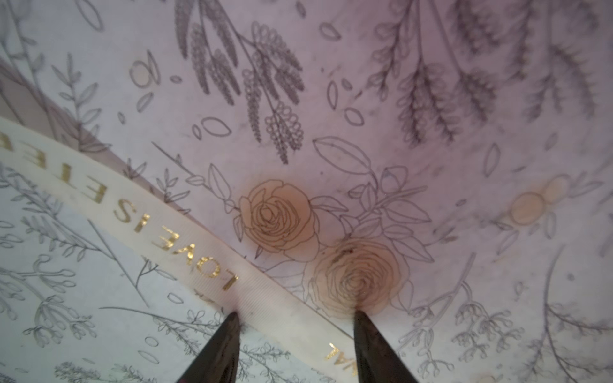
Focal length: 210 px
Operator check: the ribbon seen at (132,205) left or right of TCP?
I'm going with left.
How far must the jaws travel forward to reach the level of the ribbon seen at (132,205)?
0.6 cm.
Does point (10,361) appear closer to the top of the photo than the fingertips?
No.
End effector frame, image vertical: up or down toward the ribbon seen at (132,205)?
Up, in the image.
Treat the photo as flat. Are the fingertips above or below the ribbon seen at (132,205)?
In the photo, the fingertips are below the ribbon seen at (132,205).
